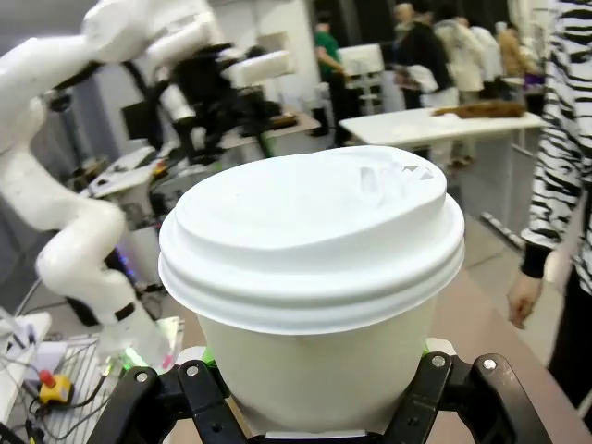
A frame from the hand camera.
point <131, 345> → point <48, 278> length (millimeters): 264
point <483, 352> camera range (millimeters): 458
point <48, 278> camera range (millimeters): 515
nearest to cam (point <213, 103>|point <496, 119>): point <213, 103>
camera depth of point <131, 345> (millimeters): 691
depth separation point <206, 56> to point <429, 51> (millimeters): 2072
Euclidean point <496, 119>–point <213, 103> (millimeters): 1795
